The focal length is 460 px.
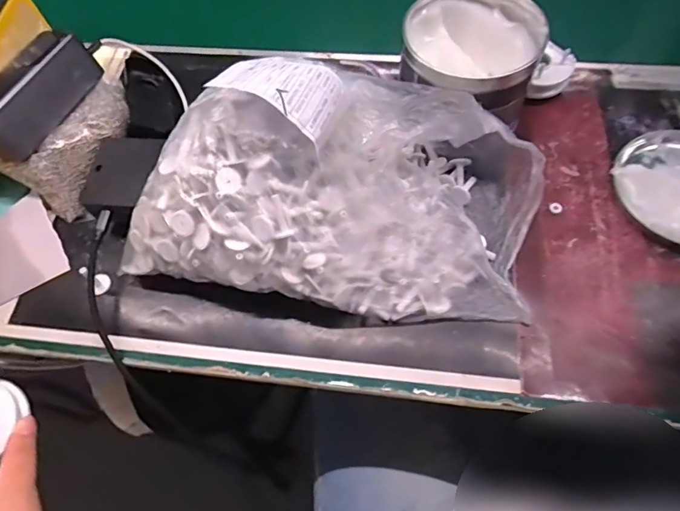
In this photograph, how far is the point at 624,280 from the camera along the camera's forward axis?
399mm

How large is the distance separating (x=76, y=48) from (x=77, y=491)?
90.4 centimetres

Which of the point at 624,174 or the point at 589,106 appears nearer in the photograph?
the point at 624,174

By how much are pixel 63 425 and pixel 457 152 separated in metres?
0.98

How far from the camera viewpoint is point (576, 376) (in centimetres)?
36.4

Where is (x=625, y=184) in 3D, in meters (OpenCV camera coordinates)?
(0.266, -0.066, 0.429)

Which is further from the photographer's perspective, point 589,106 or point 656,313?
point 589,106

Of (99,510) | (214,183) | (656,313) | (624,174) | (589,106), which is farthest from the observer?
(99,510)

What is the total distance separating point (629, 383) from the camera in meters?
0.36

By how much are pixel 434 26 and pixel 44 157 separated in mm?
396

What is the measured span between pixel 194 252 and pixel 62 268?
166mm

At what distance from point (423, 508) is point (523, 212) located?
30.3 centimetres

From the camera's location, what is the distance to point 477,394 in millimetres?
369

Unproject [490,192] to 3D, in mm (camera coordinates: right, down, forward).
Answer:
(146, -61, 448)

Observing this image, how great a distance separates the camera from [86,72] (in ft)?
1.51

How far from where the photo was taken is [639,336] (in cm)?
37.7

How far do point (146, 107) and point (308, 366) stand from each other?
340mm

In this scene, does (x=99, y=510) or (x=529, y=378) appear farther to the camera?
(x=99, y=510)

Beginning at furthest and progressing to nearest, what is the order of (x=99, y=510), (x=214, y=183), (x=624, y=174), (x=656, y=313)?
1. (x=99, y=510)
2. (x=624, y=174)
3. (x=656, y=313)
4. (x=214, y=183)

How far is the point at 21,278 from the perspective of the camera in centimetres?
44.0

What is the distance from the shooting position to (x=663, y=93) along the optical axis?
49.7cm

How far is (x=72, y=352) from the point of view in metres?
0.41

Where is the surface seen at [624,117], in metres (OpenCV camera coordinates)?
(0.300, -0.145, 0.487)
